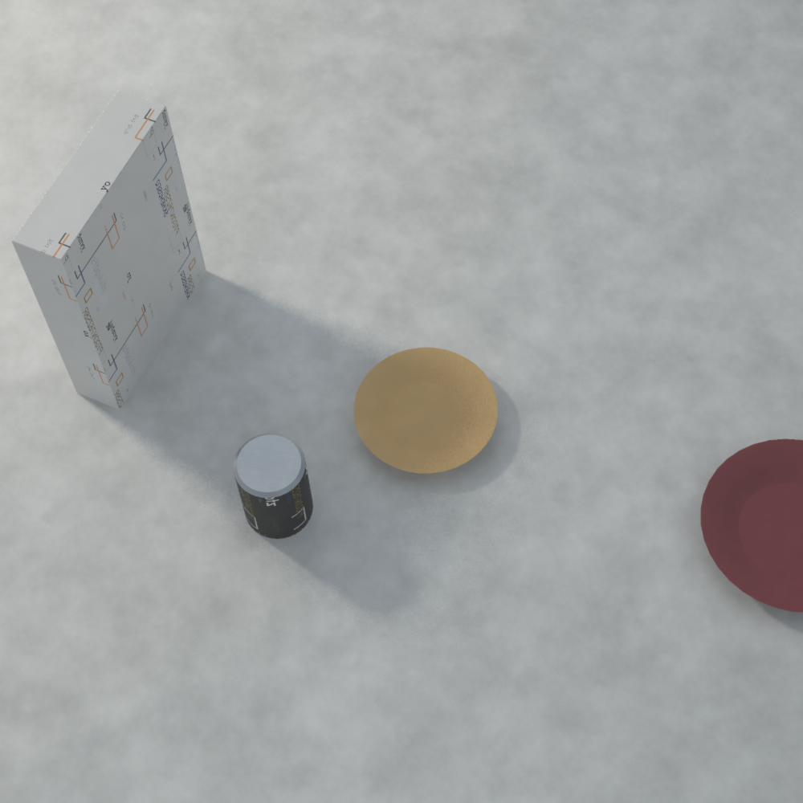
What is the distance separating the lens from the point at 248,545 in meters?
1.616

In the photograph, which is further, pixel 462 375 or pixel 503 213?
pixel 503 213

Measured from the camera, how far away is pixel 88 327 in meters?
1.552

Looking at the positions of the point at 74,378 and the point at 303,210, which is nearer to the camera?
the point at 74,378

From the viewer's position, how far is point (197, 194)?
1848mm

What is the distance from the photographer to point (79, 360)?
1.632 m

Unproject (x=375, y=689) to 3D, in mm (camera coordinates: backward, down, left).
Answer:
(-1534, 293, 27)

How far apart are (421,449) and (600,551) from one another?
226 millimetres

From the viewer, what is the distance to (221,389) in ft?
5.617

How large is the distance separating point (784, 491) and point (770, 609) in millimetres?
137

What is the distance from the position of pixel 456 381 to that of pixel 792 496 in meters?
0.387

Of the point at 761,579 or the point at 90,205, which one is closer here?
the point at 90,205

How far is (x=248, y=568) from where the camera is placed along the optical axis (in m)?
1.603

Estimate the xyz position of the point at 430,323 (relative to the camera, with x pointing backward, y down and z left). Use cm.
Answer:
(-174.8, -9.1, -3.4)

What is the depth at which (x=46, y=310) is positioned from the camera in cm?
155.9

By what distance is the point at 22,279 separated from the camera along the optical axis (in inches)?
70.61

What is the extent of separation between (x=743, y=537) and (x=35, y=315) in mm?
844
